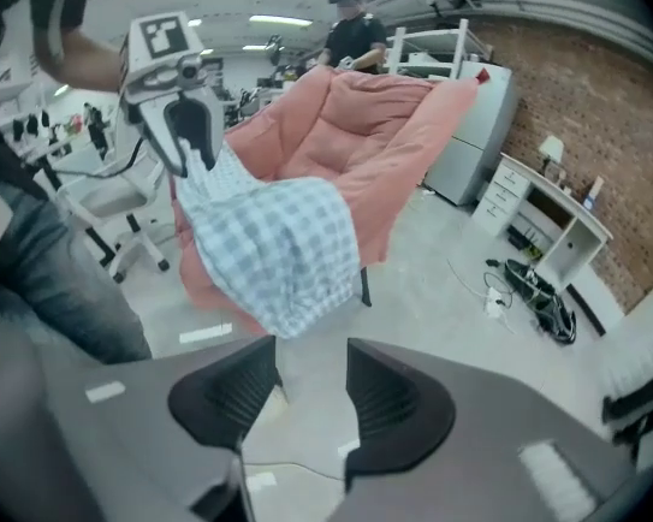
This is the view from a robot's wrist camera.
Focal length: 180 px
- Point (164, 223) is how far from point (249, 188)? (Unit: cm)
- Approx. 113.8 centimetres.
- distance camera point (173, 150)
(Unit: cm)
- Approx. 13.0 centimetres.
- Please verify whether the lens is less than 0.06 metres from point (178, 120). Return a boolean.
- False
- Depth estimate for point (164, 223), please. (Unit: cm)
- Approx. 99.2 centimetres.
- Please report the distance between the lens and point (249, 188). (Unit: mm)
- Approx. 410 millimetres.
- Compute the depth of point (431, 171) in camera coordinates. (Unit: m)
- Approx. 1.806 metres.
